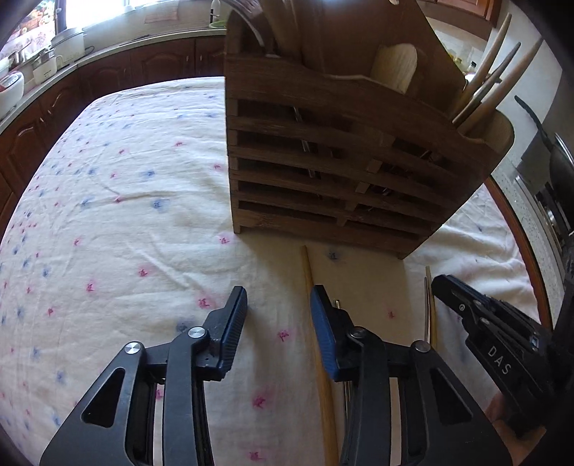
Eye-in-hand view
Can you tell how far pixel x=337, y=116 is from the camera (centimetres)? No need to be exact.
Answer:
8 cm
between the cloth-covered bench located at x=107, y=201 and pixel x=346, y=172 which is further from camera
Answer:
the cloth-covered bench located at x=107, y=201
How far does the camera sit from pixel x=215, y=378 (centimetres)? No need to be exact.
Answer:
6 cm
